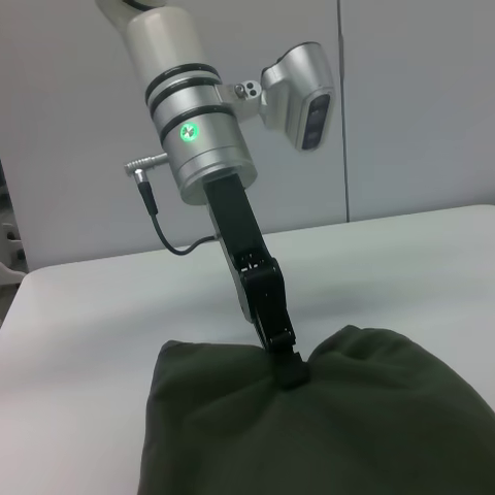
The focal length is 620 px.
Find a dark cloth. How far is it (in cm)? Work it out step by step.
Position in the image: (384, 422)
Opposite edges: (146, 410), (492, 410)
Apparent span = 492 - 146 = 346 px
Actual span ~ 22.1 cm
Depth = focal length * actual span / apparent span = 620 * 22.1 / 346 = 39.6 cm
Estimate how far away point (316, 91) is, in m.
0.430
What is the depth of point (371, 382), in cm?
42.2
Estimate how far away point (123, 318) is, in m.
0.592
